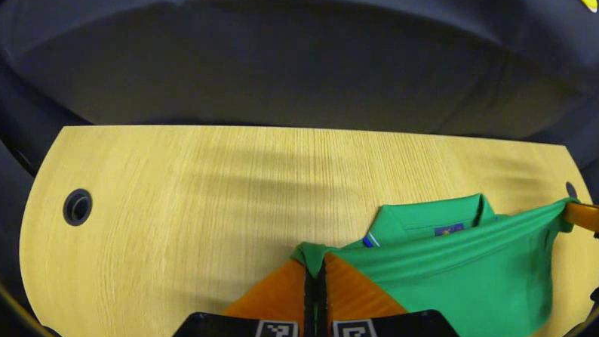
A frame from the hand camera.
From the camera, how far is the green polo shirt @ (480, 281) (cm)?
17.0 centimeters
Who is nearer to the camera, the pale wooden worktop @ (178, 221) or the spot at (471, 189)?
the pale wooden worktop @ (178, 221)
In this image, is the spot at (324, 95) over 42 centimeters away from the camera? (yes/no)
no
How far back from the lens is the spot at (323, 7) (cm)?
15.2 centimeters
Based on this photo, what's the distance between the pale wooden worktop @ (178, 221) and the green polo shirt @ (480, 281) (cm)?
31.0 centimeters
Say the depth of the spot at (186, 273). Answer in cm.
17.8 centimeters
